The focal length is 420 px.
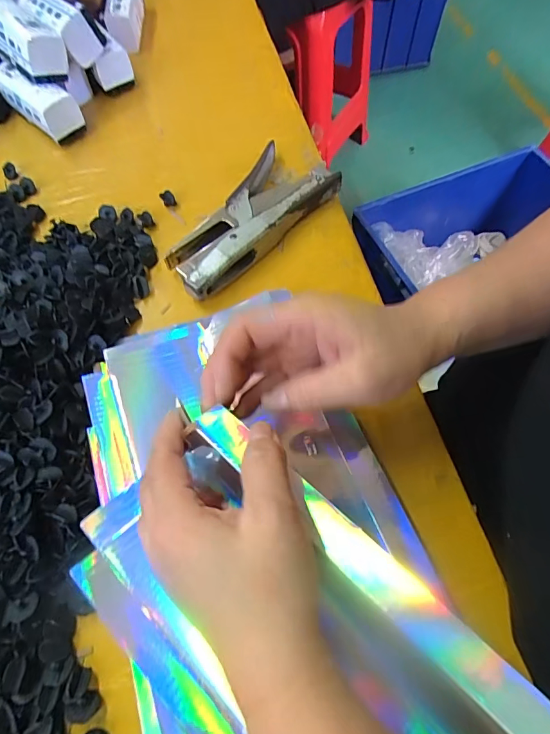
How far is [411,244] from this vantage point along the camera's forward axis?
1.019m

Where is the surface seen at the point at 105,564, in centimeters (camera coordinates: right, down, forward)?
(-10.0, 11.6, 23.4)

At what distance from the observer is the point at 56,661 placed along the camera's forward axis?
0.230 m

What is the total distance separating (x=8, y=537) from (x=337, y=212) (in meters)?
0.379

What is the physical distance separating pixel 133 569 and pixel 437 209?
1.142m

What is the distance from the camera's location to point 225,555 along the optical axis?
0.550 feet

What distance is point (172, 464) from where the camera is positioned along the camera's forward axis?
8.23 inches

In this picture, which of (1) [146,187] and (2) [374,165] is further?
(2) [374,165]

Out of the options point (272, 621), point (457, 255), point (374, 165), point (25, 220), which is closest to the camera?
point (272, 621)

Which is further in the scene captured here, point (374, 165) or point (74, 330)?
point (374, 165)

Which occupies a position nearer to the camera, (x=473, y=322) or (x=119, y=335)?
(x=473, y=322)

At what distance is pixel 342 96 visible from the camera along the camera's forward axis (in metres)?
1.463

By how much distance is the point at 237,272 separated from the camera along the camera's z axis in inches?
14.47

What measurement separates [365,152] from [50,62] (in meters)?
1.289

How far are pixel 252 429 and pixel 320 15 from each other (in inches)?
48.25

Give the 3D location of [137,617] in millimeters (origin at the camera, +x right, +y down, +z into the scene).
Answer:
(-77, 142, 223)

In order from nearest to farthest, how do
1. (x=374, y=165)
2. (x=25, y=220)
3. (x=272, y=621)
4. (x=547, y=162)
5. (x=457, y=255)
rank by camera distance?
(x=272, y=621) → (x=25, y=220) → (x=457, y=255) → (x=547, y=162) → (x=374, y=165)

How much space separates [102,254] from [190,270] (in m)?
0.083

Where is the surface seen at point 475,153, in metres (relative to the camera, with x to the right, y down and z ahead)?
(0.769, -0.814, 1.680)

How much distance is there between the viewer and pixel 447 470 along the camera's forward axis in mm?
293

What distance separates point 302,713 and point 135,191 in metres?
0.450

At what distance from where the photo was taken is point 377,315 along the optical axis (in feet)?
0.757

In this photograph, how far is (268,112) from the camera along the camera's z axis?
0.491m
